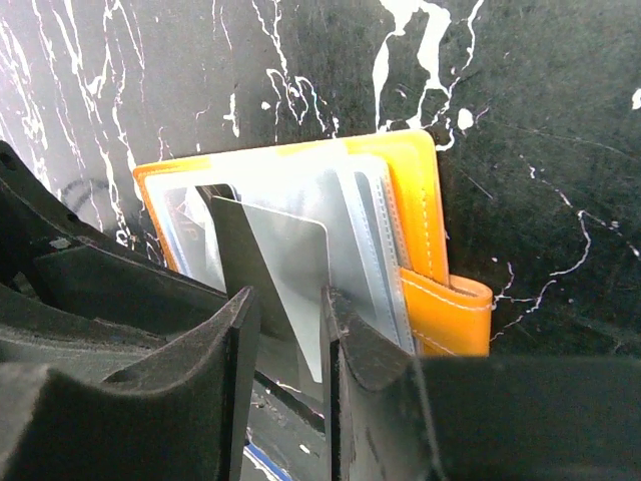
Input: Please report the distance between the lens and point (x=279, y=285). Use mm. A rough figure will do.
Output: 168 mm
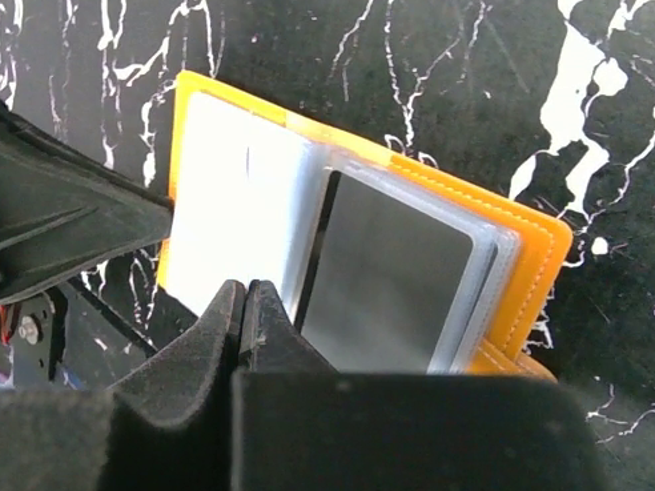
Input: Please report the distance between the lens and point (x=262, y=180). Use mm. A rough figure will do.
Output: 208 mm
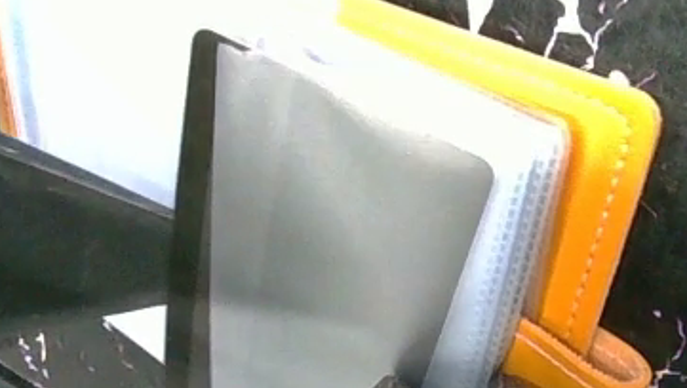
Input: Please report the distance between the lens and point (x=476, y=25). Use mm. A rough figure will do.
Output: 136 mm
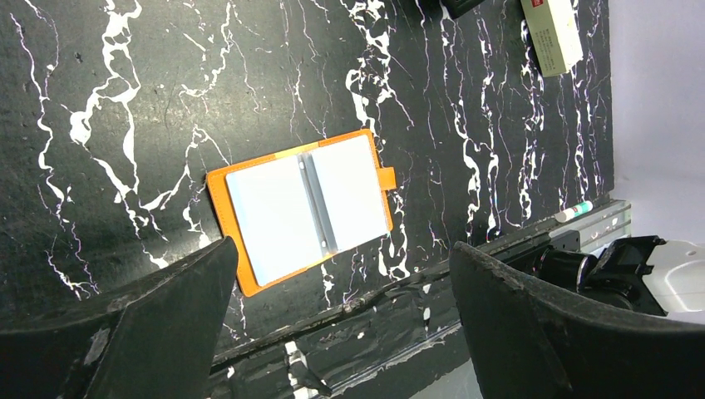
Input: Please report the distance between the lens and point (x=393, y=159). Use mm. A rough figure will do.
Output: 366 mm
